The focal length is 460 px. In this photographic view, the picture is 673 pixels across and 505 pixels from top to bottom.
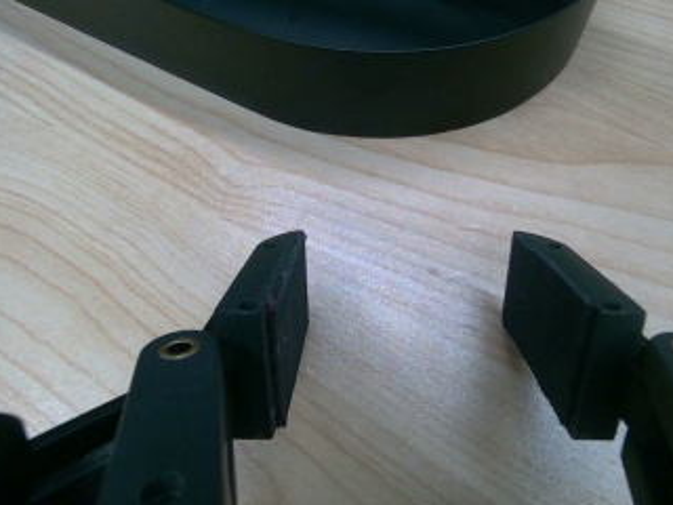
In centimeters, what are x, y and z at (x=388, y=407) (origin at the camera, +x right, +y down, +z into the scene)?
(1.1, 3.4, 9.9)

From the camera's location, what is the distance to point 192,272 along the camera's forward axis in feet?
0.390

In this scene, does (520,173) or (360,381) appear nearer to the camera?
(360,381)

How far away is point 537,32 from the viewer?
0.377 feet

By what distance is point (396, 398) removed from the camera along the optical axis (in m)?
0.100

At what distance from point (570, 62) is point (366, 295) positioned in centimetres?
11.1

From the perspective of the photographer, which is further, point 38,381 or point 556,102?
point 556,102

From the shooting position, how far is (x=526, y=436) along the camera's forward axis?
94 millimetres

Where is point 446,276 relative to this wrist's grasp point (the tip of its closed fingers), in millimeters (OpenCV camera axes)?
(11, 0, 2)

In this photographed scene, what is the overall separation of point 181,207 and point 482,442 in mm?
97

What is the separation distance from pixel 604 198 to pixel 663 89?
0.176ft

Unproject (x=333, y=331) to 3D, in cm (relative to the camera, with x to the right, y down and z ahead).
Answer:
(0.0, 1.9, 10.8)

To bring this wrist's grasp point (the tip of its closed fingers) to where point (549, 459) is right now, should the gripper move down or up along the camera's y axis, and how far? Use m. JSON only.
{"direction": "down", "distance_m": 0.036}

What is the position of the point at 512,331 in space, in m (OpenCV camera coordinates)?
(0.041, 0.018, 0.103)

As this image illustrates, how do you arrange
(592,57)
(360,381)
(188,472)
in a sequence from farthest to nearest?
(592,57) → (360,381) → (188,472)

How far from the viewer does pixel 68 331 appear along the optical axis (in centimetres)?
11.3

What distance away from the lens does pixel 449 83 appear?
0.392ft

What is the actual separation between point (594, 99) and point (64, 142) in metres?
0.166

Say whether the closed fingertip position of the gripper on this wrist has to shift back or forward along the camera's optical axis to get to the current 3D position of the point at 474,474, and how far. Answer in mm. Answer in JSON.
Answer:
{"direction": "back", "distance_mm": 20}

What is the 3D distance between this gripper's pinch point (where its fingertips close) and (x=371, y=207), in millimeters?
24

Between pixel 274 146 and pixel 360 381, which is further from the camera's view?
pixel 274 146

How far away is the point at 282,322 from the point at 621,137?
11.9 cm

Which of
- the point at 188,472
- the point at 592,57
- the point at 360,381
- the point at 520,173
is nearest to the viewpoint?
the point at 188,472

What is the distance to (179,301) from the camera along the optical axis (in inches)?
4.53

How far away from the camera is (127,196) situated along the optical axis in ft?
0.434

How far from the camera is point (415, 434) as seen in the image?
0.314 feet
